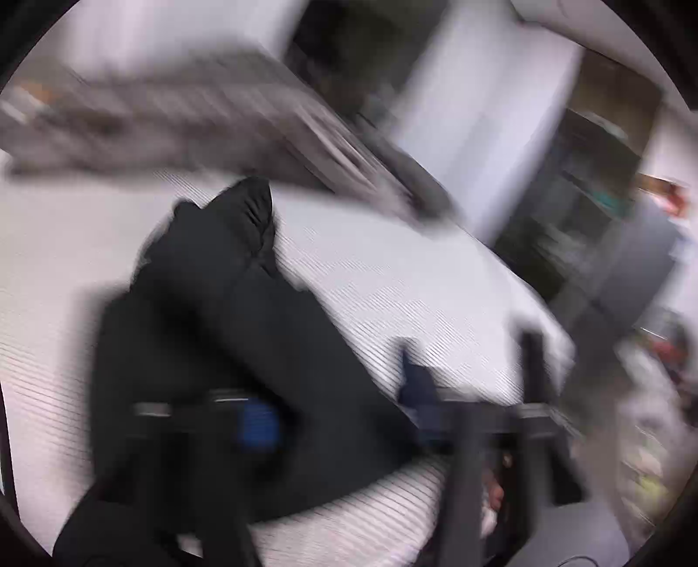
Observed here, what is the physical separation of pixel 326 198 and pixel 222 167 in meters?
0.313

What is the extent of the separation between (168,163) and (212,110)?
148mm

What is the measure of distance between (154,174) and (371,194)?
0.593m

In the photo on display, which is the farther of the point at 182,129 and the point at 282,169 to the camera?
the point at 282,169

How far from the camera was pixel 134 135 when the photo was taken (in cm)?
34.0

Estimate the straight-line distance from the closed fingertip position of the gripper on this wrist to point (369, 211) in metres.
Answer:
0.731

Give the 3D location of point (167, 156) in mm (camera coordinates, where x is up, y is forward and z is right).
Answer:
(249, 424, -355)

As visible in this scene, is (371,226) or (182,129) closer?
(182,129)

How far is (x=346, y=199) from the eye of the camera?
756 mm

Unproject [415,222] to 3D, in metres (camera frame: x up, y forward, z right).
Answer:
(0.197, 0.915, 0.265)

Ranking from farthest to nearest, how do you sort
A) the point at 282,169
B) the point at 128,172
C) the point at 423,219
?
the point at 423,219 → the point at 282,169 → the point at 128,172

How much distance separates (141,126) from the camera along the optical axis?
0.341 m

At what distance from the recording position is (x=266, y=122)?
0.490m

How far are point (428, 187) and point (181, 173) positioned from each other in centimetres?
75.1

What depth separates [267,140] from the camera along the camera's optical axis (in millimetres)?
542

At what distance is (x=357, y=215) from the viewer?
2.412ft

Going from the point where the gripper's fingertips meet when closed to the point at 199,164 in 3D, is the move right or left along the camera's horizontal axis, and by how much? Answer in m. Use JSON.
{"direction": "left", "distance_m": 0.308}

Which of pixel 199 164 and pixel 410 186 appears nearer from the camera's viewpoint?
pixel 199 164

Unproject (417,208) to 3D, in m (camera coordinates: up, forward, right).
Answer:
(0.243, 0.892, 0.268)

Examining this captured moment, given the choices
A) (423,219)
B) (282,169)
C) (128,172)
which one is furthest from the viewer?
(423,219)

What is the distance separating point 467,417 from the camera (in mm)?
65

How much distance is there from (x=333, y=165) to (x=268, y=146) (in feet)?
0.565

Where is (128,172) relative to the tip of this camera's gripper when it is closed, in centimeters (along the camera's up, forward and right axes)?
(24.7, 25.1, -42.6)

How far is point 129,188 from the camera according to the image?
38.1 cm

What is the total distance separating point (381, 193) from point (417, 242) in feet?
0.612

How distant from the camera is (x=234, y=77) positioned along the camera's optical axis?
0.416 meters

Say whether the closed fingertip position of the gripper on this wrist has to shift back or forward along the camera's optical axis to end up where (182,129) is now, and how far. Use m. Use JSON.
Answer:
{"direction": "forward", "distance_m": 0.272}
